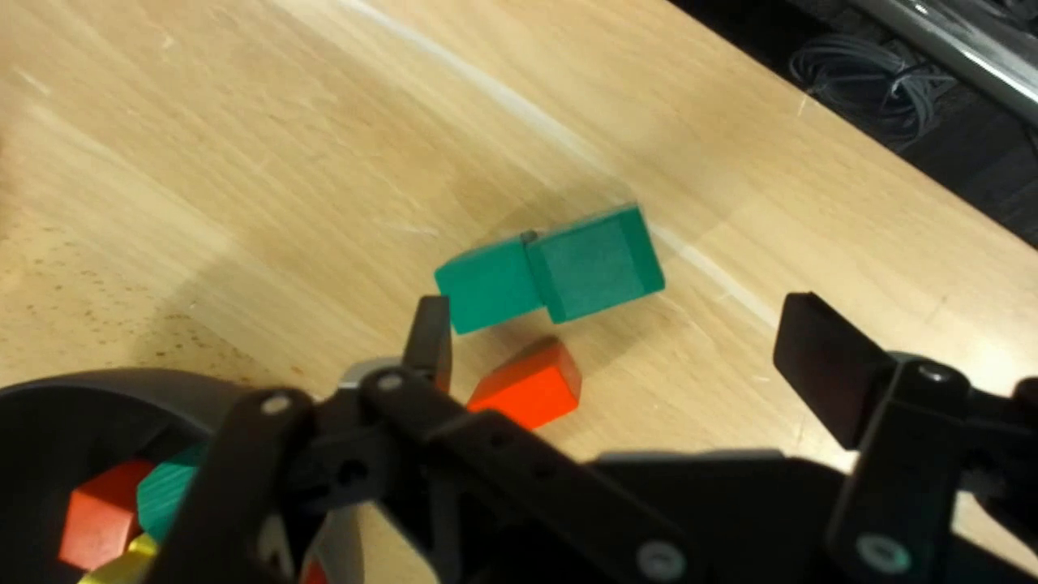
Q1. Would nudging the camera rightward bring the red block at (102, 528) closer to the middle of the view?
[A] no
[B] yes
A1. A

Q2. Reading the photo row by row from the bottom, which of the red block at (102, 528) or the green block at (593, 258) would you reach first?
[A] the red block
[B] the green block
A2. A

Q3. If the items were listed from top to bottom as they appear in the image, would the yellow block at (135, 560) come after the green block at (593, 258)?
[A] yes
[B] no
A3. A

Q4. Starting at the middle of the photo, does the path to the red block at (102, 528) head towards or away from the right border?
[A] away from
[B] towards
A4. A

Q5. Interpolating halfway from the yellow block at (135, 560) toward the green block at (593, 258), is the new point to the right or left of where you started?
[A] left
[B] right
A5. B

